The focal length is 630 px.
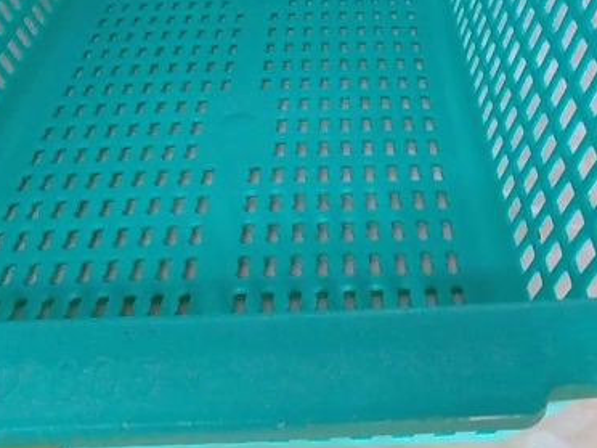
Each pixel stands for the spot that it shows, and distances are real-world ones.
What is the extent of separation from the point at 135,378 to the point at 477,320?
0.043 meters

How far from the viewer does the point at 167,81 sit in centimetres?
29.8

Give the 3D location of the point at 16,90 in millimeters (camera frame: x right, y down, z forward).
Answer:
(-123, -59, 288)

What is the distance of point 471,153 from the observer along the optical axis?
24.1 centimetres

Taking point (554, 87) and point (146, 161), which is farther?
point (146, 161)

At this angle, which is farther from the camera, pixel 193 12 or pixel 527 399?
pixel 193 12

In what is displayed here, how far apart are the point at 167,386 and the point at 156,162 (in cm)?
19.3

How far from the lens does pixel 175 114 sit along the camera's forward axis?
0.920 ft

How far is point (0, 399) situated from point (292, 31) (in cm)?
27.4

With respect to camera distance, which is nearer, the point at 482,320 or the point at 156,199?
the point at 482,320

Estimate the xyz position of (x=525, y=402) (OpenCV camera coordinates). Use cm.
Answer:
(2.7, 2.1, 7.2)

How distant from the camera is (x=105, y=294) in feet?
0.714

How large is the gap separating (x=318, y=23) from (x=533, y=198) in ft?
0.569

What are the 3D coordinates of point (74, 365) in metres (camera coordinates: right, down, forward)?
(-0.027, 0.017, 0.080)

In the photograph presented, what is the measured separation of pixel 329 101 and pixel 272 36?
0.205ft

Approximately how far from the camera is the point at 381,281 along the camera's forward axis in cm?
21.0

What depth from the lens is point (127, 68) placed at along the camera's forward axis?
0.307 m

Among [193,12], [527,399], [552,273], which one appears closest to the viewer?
[527,399]

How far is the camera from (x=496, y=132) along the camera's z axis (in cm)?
22.7

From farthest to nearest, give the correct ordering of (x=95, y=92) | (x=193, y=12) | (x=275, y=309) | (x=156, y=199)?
1. (x=193, y=12)
2. (x=95, y=92)
3. (x=156, y=199)
4. (x=275, y=309)

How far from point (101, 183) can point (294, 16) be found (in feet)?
0.463

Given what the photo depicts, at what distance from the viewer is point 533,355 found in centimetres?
7.6

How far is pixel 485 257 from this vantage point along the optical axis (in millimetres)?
206
